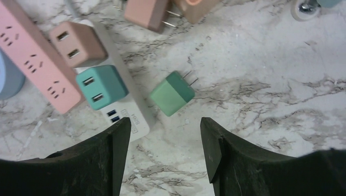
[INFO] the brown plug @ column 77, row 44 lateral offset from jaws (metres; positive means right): -0.083
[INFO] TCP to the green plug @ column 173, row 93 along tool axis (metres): 0.063
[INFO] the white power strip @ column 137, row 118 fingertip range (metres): 0.086
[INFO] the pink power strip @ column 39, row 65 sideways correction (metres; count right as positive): -0.165
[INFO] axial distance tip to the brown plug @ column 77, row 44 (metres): 0.064
